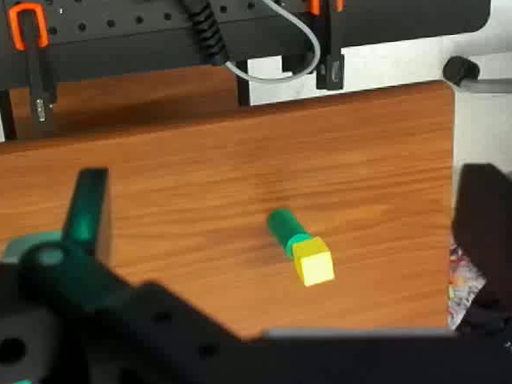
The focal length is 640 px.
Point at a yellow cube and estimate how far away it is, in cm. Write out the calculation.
Location: (312, 254)
Edges: (308, 239), (319, 283)
Size in pixels = √((319 - 308)² + (283 - 239)²) = 45 px
Real size ≈ 4.2 cm
Depth = focal length × real size / size in pixels = 640 × 4.2 / 45 = 59.7 cm
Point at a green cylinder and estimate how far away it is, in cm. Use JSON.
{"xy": [285, 226], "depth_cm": 65.8}
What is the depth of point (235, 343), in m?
0.086
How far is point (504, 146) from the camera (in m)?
1.629
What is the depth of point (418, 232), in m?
0.720
